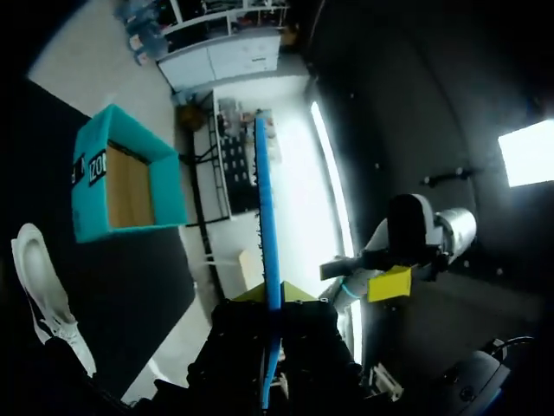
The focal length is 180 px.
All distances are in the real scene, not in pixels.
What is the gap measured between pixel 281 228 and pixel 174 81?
3.15 meters

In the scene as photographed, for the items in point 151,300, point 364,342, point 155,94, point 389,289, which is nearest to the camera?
point 389,289

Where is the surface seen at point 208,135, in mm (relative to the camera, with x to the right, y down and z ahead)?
(-1316, -1469, 3096)

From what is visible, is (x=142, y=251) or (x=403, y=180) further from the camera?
(x=403, y=180)

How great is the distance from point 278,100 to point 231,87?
1.05 m

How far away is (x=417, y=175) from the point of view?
1913 mm

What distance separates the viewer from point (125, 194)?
0.44 m

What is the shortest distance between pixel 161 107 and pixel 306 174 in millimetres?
2681

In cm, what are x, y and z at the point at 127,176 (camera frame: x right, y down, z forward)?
(-50.5, -12.3, 45.6)

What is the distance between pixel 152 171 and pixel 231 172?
217.8cm

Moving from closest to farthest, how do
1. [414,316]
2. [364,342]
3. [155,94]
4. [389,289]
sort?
[389,289]
[155,94]
[414,316]
[364,342]

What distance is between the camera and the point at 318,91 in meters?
2.88

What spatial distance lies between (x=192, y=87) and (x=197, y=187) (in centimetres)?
187.4

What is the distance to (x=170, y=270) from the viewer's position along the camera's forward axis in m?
0.66

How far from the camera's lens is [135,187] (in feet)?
1.65

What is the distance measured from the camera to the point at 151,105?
1663 millimetres

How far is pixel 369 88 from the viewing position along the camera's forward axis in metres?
2.25

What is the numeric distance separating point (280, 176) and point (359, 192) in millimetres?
1437

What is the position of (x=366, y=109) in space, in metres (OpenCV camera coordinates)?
(1.558, -1.795, 2.544)

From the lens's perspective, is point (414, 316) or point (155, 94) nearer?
point (155, 94)

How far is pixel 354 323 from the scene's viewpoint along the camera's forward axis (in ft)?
9.67

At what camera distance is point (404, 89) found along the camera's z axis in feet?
5.17

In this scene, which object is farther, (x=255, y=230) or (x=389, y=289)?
(x=255, y=230)
